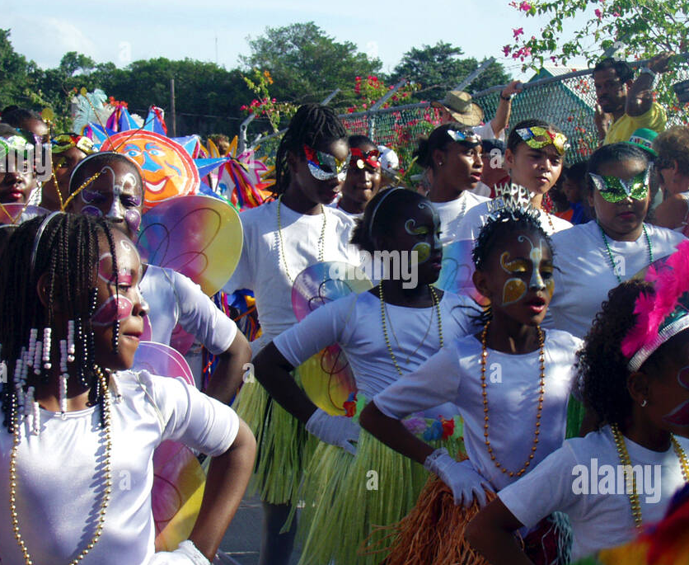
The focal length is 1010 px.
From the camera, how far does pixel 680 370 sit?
2490 millimetres

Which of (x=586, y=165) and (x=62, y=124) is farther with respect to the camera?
(x=62, y=124)

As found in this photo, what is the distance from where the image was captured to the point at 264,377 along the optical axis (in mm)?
3700

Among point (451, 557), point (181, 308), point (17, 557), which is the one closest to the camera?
point (17, 557)

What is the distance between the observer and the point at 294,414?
146 inches

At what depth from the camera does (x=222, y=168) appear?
26.3 feet

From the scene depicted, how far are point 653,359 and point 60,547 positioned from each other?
4.86ft

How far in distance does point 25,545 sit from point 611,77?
16.2 ft

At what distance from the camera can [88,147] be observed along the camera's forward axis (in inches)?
235

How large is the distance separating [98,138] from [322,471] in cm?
387

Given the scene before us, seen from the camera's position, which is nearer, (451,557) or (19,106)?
(451,557)

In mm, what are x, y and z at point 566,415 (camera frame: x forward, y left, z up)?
(3193, -707, -422)

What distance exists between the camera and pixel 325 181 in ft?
15.8

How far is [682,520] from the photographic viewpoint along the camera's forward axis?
1137mm

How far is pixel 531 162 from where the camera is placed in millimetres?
4901

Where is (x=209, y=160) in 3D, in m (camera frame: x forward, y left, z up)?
(7.86, 1.04, 0.94)

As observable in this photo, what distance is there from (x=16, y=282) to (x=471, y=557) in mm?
1462

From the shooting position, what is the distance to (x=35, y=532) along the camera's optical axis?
2.16 metres

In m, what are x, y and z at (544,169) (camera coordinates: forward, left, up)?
(4.89, -0.97, 0.55)

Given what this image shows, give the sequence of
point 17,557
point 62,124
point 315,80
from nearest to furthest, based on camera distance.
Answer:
point 17,557
point 62,124
point 315,80

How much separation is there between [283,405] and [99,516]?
1556 millimetres

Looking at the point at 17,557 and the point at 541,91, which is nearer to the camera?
the point at 17,557

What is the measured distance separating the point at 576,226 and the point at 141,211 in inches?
71.0
